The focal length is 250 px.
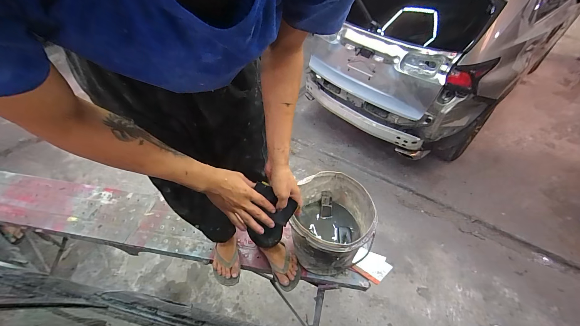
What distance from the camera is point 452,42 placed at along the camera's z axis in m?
1.702

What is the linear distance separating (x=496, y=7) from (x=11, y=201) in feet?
9.175

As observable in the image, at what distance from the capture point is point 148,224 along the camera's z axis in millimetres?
1103

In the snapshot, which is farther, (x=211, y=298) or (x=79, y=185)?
(x=211, y=298)

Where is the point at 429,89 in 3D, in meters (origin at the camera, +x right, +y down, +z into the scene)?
(0.964, -0.508, 1.730)

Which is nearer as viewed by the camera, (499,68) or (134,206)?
(134,206)

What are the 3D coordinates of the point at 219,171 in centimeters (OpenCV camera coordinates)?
(-13.8, 1.6, 49.2)

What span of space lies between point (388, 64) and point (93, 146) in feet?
6.166

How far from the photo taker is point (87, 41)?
0.221 m

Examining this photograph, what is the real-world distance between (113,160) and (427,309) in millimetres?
2050

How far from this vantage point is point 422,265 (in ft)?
6.264

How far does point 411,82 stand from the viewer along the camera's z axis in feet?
5.853

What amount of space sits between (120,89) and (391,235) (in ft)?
6.898

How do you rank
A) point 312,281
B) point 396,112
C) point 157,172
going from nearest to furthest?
1. point 157,172
2. point 312,281
3. point 396,112

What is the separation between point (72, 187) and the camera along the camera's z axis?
125.0cm

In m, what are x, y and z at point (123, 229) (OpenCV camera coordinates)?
(-0.724, 0.290, 1.091)

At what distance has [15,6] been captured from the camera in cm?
18.0

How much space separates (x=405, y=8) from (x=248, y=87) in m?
2.193

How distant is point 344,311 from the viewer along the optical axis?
169.2 centimetres

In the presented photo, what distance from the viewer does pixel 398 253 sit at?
6.410 ft

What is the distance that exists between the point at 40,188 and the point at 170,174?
1.311 meters

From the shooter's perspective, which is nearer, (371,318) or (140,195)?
(140,195)

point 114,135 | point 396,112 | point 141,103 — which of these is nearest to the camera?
point 114,135
